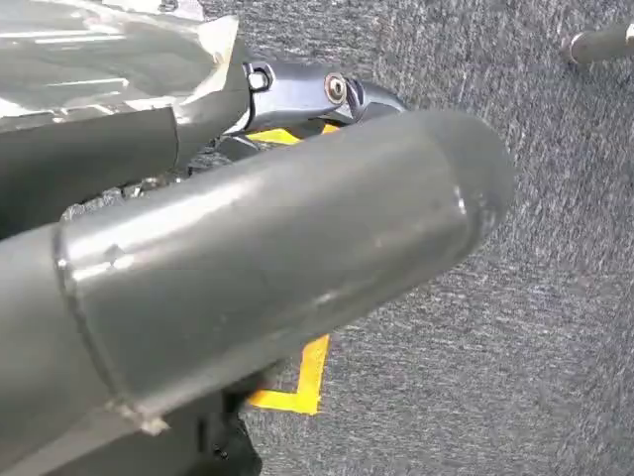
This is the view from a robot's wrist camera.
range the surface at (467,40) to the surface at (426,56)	1.9 inches
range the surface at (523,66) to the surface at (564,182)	6.3 inches
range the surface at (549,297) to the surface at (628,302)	4.5 inches
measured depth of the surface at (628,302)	24.3 inches
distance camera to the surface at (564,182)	22.0 inches
